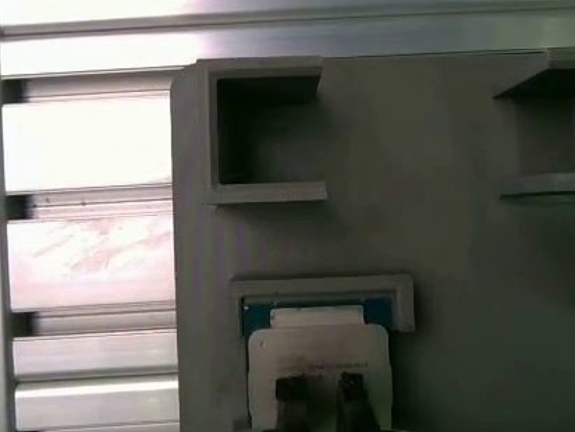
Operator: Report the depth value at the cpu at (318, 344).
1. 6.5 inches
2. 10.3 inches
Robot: 1.
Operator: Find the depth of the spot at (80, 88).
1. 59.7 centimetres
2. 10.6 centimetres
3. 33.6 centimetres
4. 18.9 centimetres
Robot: 4.
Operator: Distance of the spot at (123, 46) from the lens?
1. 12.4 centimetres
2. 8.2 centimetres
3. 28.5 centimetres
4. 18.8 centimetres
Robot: 4.
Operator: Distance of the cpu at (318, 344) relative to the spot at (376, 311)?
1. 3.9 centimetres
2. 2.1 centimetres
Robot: 2.
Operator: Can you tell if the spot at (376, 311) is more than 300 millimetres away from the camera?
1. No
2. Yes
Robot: 1.
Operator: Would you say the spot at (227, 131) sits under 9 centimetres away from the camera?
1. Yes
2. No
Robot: 2.
